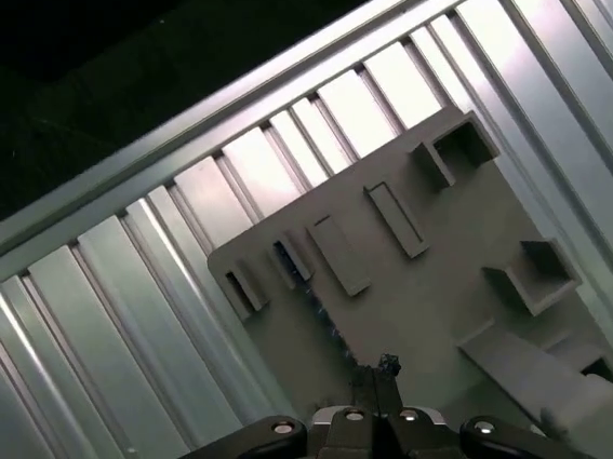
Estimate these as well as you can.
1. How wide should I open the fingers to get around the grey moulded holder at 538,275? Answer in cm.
4.8 cm
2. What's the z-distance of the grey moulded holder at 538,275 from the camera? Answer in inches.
11.5 in
